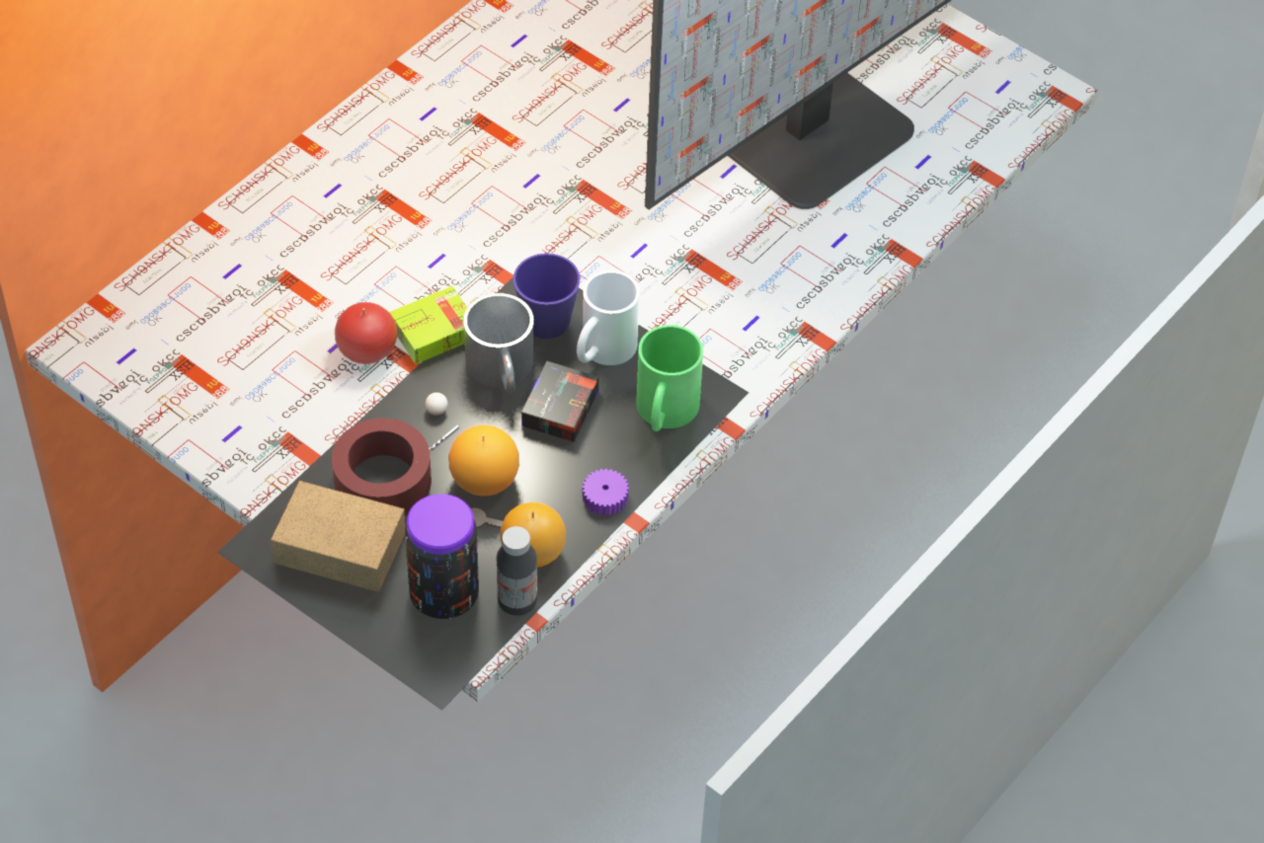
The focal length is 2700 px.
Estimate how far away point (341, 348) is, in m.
3.23
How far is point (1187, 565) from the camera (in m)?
3.98
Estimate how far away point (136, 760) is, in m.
3.81
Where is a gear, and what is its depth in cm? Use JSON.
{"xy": [605, 492], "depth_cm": 313.3}
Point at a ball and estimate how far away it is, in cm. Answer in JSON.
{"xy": [436, 404], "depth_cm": 319.9}
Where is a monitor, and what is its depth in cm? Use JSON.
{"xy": [771, 92], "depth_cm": 333.9}
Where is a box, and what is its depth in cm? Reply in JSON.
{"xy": [560, 401], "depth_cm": 320.0}
